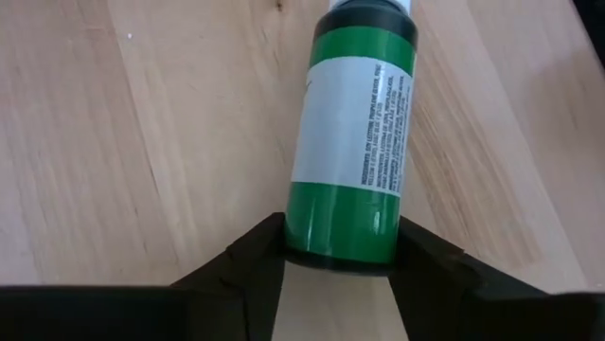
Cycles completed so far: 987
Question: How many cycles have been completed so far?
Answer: A total of 987 cycles have been completed so far.

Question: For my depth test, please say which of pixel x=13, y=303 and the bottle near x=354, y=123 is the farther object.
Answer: bottle near x=354, y=123

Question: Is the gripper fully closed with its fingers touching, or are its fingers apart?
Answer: Open, with fingers apart

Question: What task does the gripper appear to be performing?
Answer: Grasping or handling a bottle

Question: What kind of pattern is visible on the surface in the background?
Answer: Wood grain

